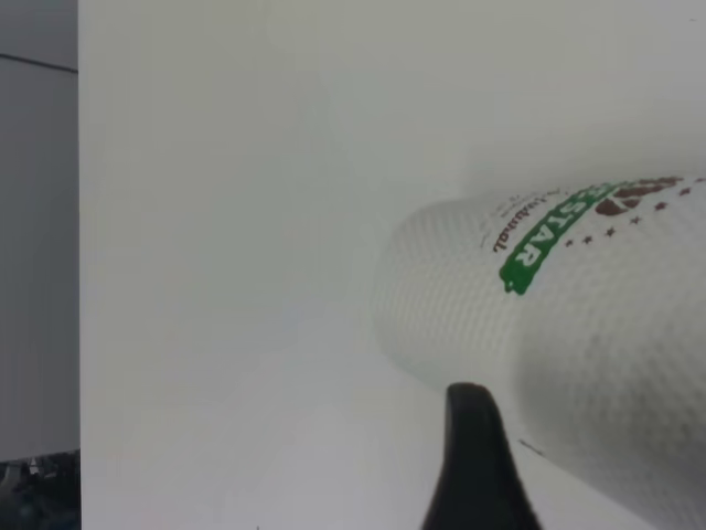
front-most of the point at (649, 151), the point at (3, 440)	point at (649, 151)
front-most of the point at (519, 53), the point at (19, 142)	point at (519, 53)
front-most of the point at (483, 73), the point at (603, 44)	point at (603, 44)
